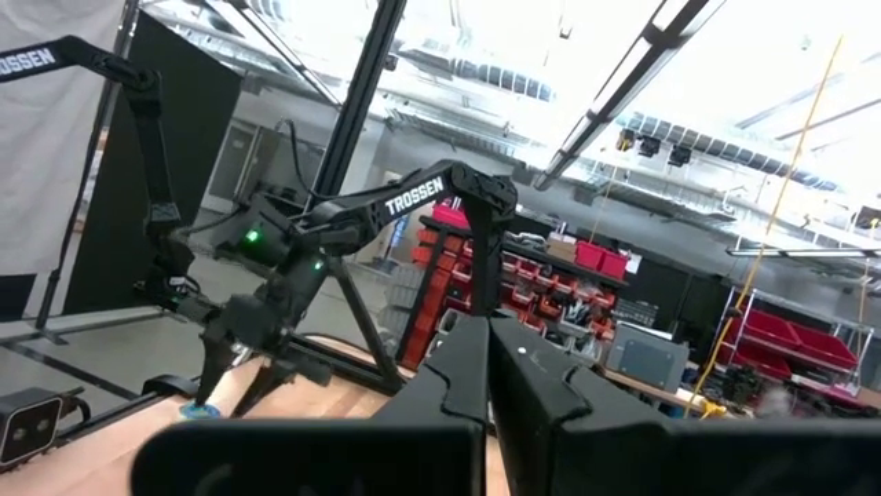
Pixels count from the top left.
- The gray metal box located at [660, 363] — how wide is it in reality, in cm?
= 22
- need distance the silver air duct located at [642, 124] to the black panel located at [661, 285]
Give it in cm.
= 136
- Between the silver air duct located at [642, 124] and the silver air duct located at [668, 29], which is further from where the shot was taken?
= silver air duct located at [642, 124]
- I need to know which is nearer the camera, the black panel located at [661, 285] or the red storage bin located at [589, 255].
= red storage bin
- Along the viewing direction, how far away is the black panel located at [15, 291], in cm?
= 216
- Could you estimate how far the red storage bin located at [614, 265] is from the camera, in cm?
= 221
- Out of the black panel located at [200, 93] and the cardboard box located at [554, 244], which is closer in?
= cardboard box
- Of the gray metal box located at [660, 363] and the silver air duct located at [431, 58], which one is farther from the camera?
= silver air duct
